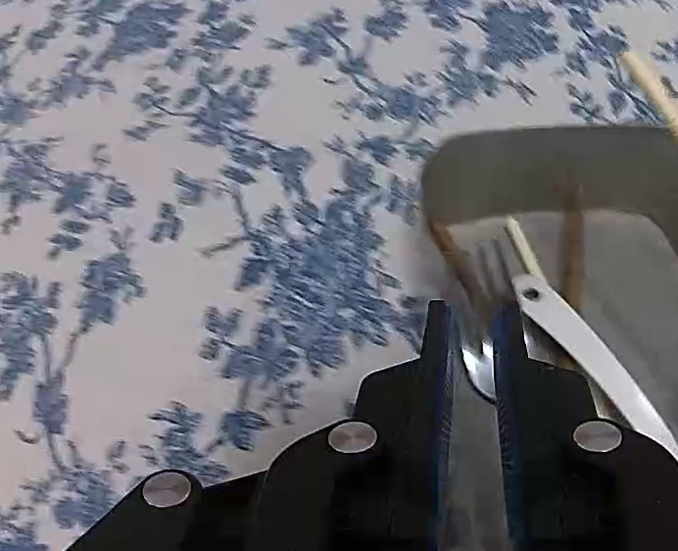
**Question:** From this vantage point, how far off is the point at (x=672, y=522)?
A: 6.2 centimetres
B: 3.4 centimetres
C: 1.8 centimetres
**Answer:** A

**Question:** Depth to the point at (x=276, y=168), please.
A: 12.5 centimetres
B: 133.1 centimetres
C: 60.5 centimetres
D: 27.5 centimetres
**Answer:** D

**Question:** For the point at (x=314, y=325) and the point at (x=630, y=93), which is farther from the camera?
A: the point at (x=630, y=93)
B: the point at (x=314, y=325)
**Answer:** A

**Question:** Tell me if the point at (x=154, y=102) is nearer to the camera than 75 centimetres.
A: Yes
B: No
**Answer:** A

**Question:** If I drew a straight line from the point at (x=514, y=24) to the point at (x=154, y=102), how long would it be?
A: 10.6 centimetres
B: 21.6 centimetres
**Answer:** B

